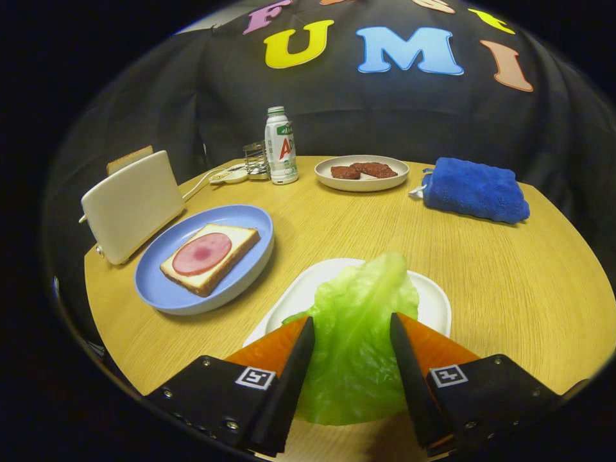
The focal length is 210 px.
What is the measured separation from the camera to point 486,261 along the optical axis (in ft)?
0.583

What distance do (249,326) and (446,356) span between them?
157 millimetres

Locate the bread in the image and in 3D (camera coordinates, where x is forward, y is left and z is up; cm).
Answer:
[236,247], at (23.9, 8.6, -2.1)

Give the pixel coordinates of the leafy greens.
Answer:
[355,340]

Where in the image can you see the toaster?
(130, 205)

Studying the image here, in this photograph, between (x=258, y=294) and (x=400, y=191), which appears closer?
(x=258, y=294)

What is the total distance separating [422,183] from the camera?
1.179 ft

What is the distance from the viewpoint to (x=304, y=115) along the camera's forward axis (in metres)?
0.655

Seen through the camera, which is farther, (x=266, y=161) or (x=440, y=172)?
(x=266, y=161)

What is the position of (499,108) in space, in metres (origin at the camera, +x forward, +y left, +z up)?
(0.314, -0.537, 0.456)

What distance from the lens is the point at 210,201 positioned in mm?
463

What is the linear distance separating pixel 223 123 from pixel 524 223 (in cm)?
114.1

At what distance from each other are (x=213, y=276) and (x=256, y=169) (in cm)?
39.7

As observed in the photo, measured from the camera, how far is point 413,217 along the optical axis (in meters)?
0.280

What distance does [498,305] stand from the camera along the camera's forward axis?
125 mm

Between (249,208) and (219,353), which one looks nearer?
(219,353)

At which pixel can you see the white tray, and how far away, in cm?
(438, 301), 14.2 cm

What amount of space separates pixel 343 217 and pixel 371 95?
0.541m

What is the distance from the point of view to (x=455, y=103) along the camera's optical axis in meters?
0.399

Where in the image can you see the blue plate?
(156,289)

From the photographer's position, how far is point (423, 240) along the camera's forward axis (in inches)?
9.05

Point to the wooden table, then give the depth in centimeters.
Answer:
(512, 269), 15.4 centimeters

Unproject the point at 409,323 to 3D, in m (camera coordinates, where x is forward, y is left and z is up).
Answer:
(0.109, -0.061, -0.067)
